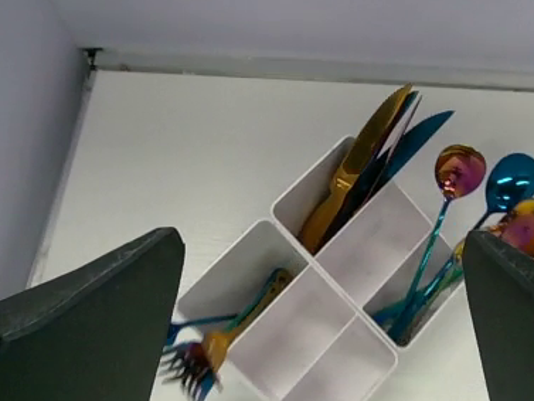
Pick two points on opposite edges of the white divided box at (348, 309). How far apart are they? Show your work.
Actual size ≈ 15.1 cm
Endpoints: (259, 221), (398, 359)
Apparent size = sqrt((398 - 259)^2 + (359 - 221)^2) = 196 px
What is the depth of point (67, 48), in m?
0.623
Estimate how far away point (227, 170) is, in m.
0.571
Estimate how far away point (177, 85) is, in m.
0.613
